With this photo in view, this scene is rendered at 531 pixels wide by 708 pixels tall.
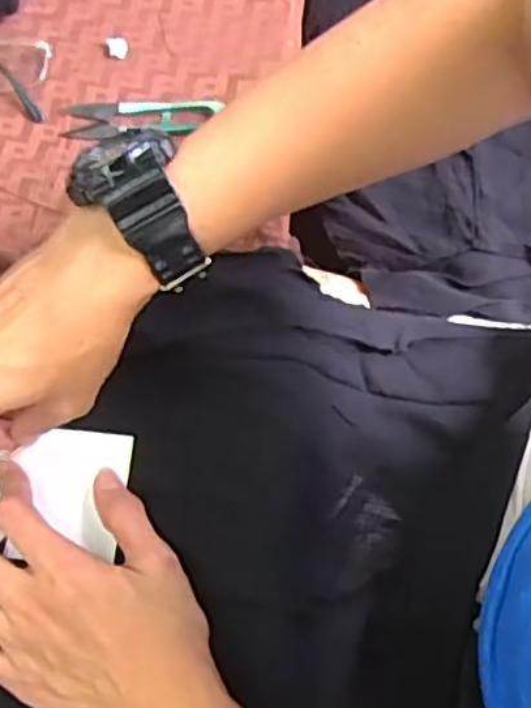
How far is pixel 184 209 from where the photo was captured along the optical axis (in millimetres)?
329

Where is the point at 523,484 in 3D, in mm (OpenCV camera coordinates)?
(171, 87, 490)

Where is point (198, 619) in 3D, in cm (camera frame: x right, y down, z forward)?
(-3.2, 13.0, 37.2)

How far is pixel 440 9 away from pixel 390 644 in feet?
1.302

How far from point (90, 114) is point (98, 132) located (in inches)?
0.60

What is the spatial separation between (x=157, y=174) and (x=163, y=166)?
11 mm

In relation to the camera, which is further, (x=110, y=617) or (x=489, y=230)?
(x=489, y=230)

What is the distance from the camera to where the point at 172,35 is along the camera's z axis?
1.711 ft

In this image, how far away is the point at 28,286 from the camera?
35.0cm

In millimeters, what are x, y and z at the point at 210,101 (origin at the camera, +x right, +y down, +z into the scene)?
(-32, -158, 500)

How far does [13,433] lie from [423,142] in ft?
0.834

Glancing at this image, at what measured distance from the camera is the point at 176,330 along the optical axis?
0.436m

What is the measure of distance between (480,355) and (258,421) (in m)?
0.178

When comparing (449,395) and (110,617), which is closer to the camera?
(110,617)

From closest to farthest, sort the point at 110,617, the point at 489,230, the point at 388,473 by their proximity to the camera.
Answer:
1. the point at 110,617
2. the point at 388,473
3. the point at 489,230

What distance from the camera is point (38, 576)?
37.5 cm

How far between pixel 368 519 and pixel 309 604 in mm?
99

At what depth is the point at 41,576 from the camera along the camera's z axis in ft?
1.230

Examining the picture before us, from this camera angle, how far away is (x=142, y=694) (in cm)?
34.5

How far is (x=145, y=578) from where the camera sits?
375 millimetres

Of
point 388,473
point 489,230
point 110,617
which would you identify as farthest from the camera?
point 489,230

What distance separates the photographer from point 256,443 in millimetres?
429

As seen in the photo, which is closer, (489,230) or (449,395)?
(449,395)
